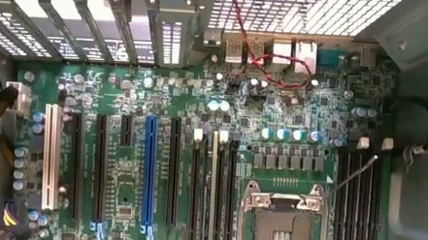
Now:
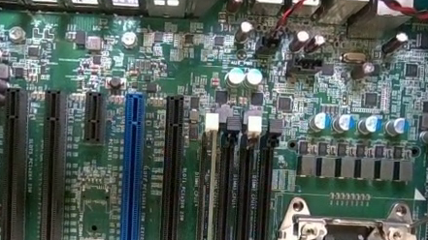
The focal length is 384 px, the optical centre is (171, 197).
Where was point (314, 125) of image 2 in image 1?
[262, 135]
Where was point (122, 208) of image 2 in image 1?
[144, 187]
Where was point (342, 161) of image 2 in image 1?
[279, 158]
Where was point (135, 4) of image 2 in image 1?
[152, 60]
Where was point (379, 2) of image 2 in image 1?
[297, 64]
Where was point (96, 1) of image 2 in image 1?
[127, 58]
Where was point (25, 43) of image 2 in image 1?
[83, 84]
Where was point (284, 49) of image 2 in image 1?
[244, 88]
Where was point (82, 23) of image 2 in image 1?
[118, 72]
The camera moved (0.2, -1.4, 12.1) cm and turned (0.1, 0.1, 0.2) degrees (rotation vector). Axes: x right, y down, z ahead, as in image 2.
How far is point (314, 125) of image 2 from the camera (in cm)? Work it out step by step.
In image 1: (262, 135)
Lens distortion: small
With the camera's turn undone = (262, 135) rotated by (-0.1, -0.1, -0.2) degrees = (261, 135)
Parallax in x = 261 - 314 = -53 px
Pixels from centre = 261 - 171 = 90 px
Depth = (focal length · move right - pixels from centre · move ahead) / parallax = (384 · 0.2 - 90 · 12.1) / (-53) = (76.8 - 1089) / (-53) = -1012.2 / (-53) = 19.1 cm
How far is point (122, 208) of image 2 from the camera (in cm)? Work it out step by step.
In image 1: (144, 187)
Lens distortion: small
With the camera's turn undone = (144, 187) rotated by (-0.1, -0.1, -0.2) degrees = (143, 188)
Parallax in x = 143 - 122 = 21 px
Pixels from centre = 143 - 171 = -28 px
Depth = (focal length · move right - pixels from centre · move ahead) / parallax = (384 · 0.2 - (-28) · 12.1) / 21 = (76.8 - (-338.8)) / 21 = 415.6 / 21 = 19.8 cm
